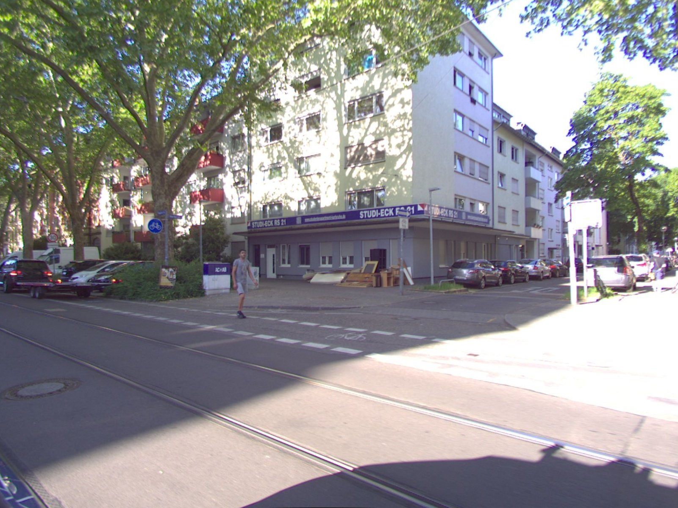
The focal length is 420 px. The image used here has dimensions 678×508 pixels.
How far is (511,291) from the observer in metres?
20.4

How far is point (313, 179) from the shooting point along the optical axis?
28283 millimetres

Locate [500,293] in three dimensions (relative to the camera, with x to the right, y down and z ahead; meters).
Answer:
(7.23, 1.72, 19.26)

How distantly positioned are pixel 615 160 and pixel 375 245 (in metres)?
18.4

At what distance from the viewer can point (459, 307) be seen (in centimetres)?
1321

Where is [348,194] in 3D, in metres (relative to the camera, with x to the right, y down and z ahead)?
(0.58, -3.66, 26.77)

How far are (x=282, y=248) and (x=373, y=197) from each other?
8.18 m

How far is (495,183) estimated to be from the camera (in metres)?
34.0

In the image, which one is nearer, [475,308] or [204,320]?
[204,320]

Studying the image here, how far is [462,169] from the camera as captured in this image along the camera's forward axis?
29.5 m

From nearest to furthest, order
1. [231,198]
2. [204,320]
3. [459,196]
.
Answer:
[204,320] < [459,196] < [231,198]

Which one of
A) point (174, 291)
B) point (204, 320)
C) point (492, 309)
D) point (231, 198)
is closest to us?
point (204, 320)

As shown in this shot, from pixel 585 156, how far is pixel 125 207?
47.0m

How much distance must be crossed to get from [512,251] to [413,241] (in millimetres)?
16705

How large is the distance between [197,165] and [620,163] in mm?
27780

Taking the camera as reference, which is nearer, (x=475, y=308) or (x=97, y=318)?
(x=97, y=318)

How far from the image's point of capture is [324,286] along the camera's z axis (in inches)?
883

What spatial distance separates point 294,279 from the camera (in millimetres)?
29150

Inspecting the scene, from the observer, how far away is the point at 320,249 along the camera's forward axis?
1093 inches

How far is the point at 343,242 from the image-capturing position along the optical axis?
2649 centimetres

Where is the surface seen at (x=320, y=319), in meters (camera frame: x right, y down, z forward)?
(-0.47, 1.65, 10.90)

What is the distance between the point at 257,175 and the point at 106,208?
28.1 metres

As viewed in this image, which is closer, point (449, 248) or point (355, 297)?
point (355, 297)
